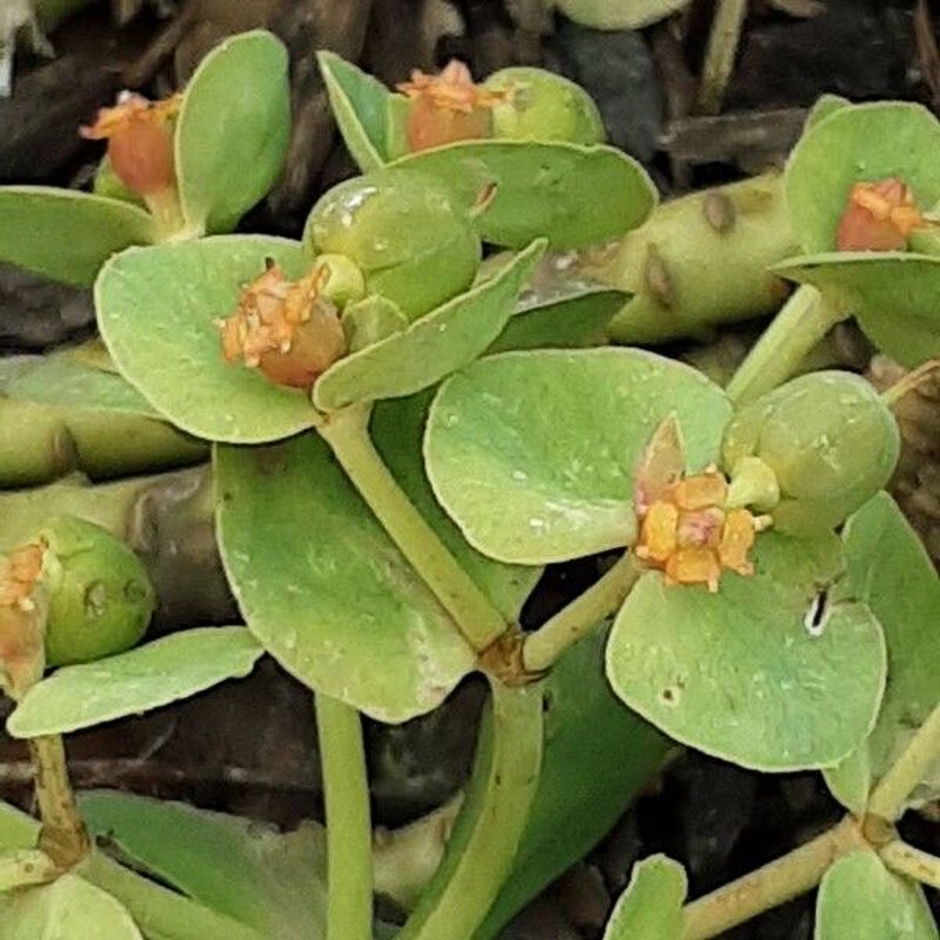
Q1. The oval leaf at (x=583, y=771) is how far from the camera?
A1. 10.5 cm

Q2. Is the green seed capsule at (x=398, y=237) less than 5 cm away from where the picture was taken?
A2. no

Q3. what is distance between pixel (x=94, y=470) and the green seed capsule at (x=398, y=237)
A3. 4.4 cm

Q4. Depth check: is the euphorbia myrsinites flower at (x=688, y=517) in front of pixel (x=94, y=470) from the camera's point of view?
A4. yes

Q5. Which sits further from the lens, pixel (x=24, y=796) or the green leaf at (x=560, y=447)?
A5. pixel (x=24, y=796)

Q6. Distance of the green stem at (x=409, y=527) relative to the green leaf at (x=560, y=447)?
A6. 0.5 cm

